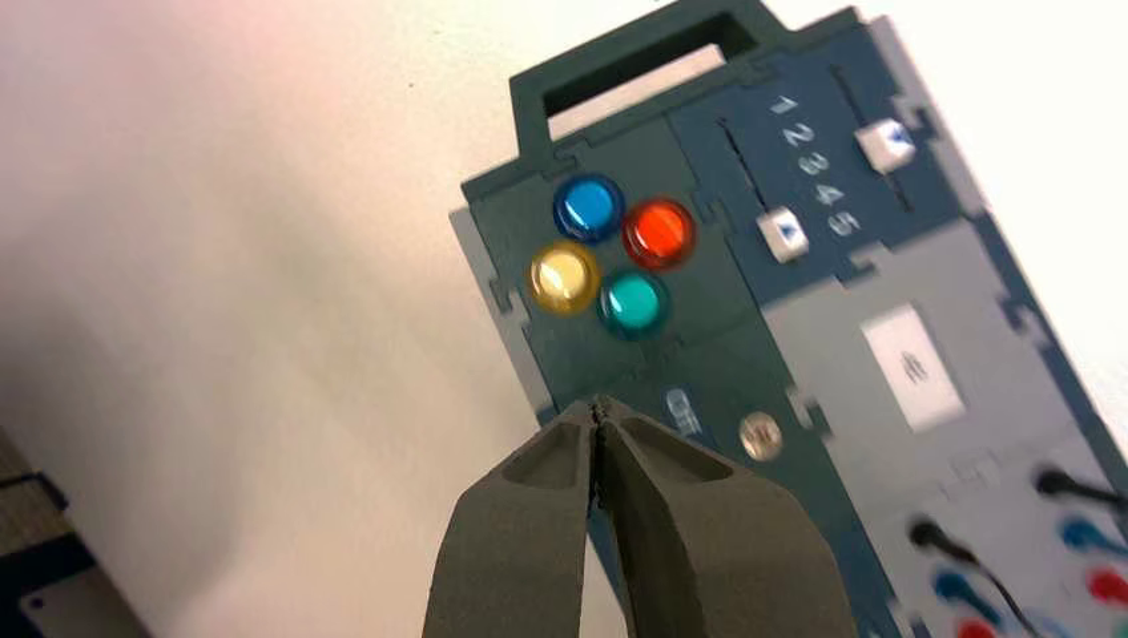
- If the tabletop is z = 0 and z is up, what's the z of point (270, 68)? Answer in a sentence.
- It's 0.0cm up.
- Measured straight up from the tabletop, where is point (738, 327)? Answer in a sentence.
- It's 8.8cm up.
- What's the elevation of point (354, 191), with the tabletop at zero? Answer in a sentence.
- Its height is 0.0cm.
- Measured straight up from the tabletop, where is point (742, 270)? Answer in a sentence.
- It's 8.8cm up.
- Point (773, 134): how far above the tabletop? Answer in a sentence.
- Its height is 8.9cm.
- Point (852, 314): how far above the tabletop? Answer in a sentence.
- Its height is 8.8cm.
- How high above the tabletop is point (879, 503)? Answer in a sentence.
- It's 8.8cm up.
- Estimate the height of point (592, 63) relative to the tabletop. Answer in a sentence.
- Its height is 8.8cm.
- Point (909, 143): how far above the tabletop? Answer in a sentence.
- Its height is 10.1cm.
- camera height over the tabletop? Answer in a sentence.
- The camera is at 34.0cm.
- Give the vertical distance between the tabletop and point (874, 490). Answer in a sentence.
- It's 8.8cm up.
